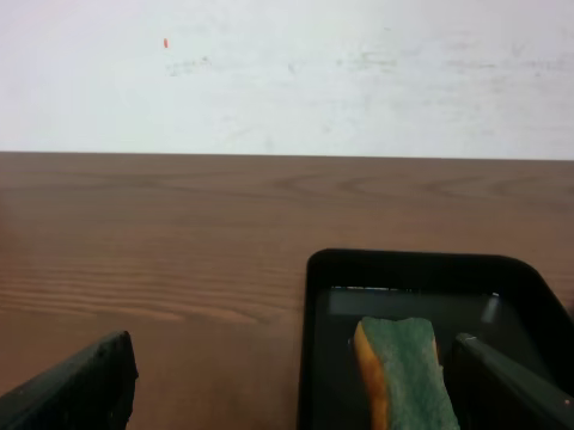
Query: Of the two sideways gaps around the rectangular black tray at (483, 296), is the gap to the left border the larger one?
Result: yes
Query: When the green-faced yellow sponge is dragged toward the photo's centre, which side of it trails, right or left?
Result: right
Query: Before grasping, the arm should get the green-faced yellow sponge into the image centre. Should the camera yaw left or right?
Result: right
